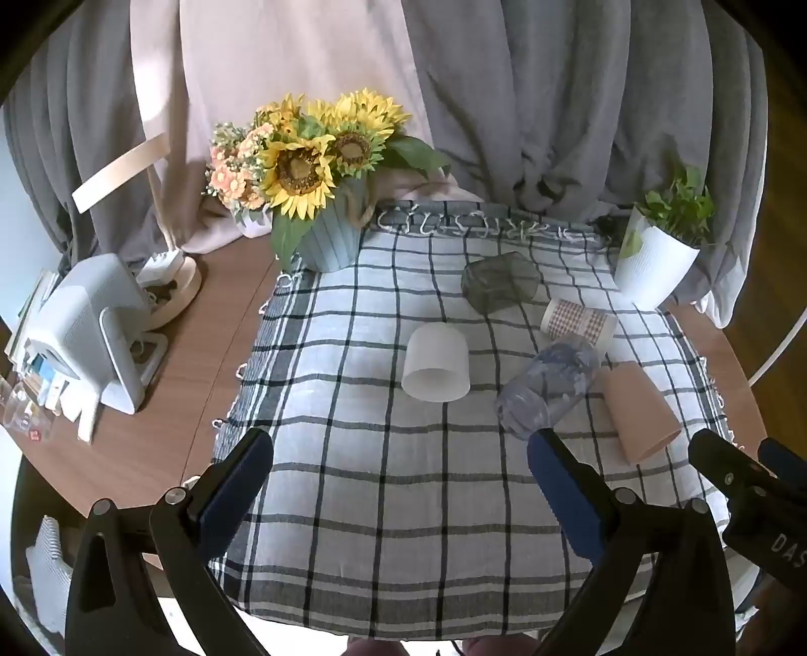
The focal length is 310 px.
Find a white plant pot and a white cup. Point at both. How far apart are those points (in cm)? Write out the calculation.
White plant pot: pixel (651, 265), depth ≈ 36.3 cm
White cup: pixel (435, 365), depth ≈ 28.5 cm
Offset in the image plane ≈ 39.6 cm
Depth offset = 36.3 - 28.5 = 7.8 cm
Total distance = √(offset in the image plane² + depth offset²) = √(39.6² + 7.8²) = 40.4 cm
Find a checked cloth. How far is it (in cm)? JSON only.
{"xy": [399, 515], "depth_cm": 25.3}
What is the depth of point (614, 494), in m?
0.061
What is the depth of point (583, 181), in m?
0.407
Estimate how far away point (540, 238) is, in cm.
52.4
